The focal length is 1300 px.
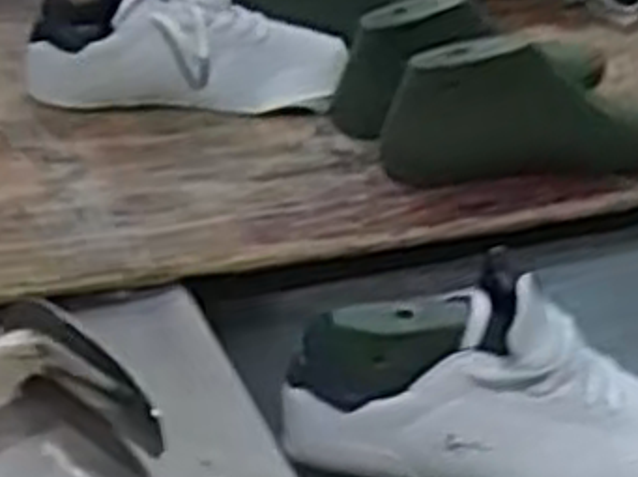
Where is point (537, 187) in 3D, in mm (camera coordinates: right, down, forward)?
(163, -37, 1000)

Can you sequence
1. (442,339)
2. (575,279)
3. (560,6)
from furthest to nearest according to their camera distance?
(560,6) > (575,279) > (442,339)

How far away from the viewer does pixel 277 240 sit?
92.7cm

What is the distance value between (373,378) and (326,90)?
0.40 metres

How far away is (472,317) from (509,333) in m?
0.02

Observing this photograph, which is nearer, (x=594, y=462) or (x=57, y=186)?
(x=594, y=462)

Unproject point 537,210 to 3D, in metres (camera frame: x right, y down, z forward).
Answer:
(0.161, -0.020, 0.990)

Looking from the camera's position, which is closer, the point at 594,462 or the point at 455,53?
the point at 594,462

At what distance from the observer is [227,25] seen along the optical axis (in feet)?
3.54

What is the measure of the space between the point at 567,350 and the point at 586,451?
0.06m

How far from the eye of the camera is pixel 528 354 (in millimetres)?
741

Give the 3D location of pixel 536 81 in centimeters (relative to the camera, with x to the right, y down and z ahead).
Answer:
(16.2, -11.7, 101.1)

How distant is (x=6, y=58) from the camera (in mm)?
1138

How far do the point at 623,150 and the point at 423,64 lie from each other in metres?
0.17

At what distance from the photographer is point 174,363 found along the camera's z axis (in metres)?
0.81

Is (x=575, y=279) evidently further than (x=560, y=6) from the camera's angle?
No

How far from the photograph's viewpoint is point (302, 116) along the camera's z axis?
1.08 metres

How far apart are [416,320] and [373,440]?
7.5 centimetres

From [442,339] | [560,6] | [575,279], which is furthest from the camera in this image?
[560,6]

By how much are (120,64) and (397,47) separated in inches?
8.66

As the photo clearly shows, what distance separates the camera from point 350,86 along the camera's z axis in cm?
105.8

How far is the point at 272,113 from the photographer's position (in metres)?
1.09

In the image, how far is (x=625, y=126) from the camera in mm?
1037
